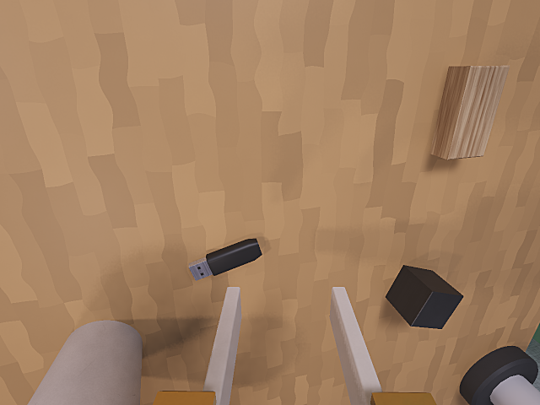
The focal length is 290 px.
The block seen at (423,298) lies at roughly 217 millimeters from the camera.
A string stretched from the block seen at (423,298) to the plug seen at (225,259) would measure 150 millimeters.
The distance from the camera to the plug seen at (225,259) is 186 millimeters.
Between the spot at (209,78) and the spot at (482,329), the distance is 361 millimeters.
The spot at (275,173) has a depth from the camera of 180 millimeters.
